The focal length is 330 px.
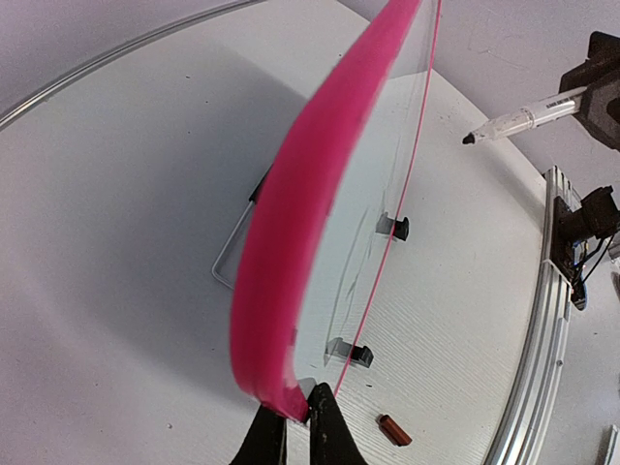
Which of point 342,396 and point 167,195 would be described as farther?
point 167,195

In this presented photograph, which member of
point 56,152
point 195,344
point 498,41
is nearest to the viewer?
point 195,344

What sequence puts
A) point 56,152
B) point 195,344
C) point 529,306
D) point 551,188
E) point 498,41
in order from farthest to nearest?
1. point 551,188
2. point 498,41
3. point 529,306
4. point 56,152
5. point 195,344

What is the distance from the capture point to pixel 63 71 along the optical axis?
1.126 ft

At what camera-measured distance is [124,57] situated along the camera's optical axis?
1.233 ft

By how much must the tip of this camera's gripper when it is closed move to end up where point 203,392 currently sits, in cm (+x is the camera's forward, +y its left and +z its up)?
(15.2, 8.3, -8.8)

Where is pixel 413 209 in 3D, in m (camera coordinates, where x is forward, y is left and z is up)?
(0.415, -0.146, 0.022)

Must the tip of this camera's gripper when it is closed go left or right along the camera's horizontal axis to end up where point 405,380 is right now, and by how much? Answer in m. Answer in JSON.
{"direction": "right", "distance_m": 0.108}

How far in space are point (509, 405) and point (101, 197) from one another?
1.792ft

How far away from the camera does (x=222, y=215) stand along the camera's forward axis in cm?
32.2

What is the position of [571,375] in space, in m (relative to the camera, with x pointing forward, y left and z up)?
(0.388, -0.455, -0.251)

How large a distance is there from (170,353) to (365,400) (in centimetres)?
18.7

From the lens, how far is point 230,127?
0.374m

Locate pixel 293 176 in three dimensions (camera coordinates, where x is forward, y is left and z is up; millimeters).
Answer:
(52, 1, 8)

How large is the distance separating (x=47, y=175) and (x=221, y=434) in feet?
1.004

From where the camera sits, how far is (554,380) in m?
0.363

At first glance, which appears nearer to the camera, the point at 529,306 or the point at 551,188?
the point at 529,306

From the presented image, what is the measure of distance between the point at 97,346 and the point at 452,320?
38.0 cm

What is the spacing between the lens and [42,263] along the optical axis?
23.9cm

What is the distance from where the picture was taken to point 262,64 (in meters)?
0.447

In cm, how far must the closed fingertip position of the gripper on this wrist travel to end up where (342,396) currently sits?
22.0

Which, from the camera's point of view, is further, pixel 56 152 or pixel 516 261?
pixel 516 261

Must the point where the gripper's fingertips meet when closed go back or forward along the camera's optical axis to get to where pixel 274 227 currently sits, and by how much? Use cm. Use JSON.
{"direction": "back", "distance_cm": 4.2}

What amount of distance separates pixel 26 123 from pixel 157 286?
10.62 inches

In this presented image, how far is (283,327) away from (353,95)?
4.2 cm

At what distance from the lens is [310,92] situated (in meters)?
0.449

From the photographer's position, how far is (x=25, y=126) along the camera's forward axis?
11.26 inches
